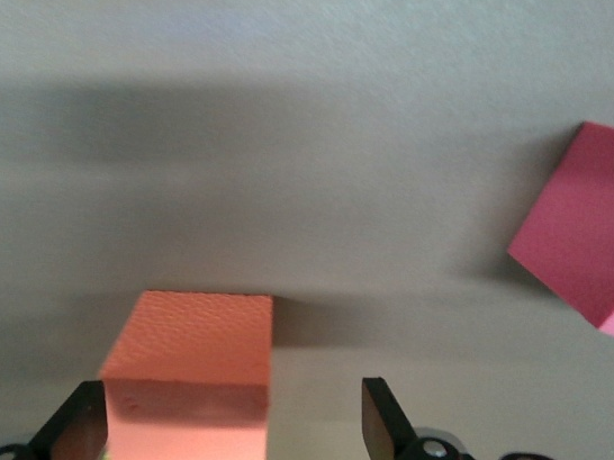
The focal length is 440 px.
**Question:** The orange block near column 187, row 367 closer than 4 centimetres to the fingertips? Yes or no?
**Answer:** yes

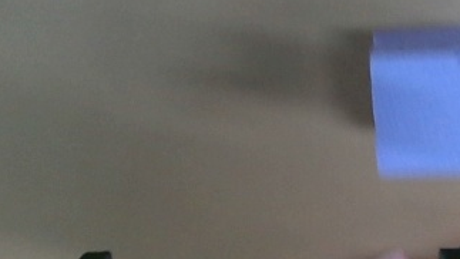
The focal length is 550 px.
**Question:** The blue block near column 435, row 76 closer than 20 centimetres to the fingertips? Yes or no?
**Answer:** yes

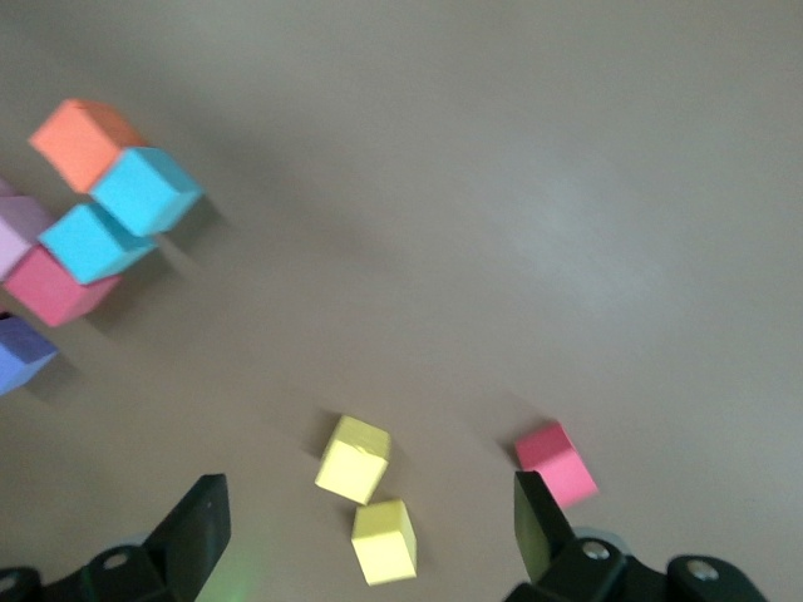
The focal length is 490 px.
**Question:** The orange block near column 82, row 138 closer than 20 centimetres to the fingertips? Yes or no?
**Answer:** no

